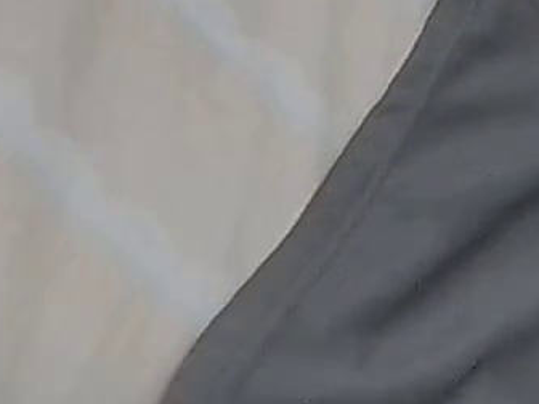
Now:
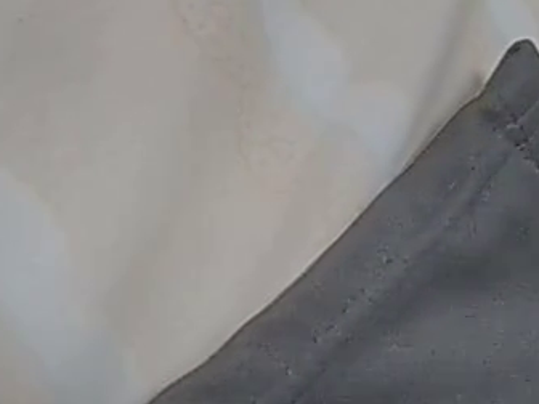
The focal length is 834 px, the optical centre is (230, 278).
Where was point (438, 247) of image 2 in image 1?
[468, 37]
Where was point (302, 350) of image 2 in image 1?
[420, 95]
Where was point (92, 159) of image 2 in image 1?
[297, 29]
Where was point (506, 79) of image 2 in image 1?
out of view
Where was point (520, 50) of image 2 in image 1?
out of view
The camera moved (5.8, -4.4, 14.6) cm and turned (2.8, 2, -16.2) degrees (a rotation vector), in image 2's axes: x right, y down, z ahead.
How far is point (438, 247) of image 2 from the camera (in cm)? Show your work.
In image 1: (468, 37)
Lens distortion: too large to triangulate
Estimated depth: about 16.8 cm
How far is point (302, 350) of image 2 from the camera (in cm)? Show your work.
In image 1: (420, 95)
Lens distortion: small
Corrected for the turn = (420, 95) rotated by (-2.8, -2, 16.2) degrees = (426, 193)
Disparity in y = 193 - 350 = -157 px
Pixels from centre = 193 - 278 = -85 px
Depth = (focal length * move down - pixels from centre * move ahead) / disparity = (834 * (-4.4) - (-85) * 14.6) / (-157) = (-3669.6 - (-1241)) / (-157) = -2428.6 / (-157) = 15.5 cm
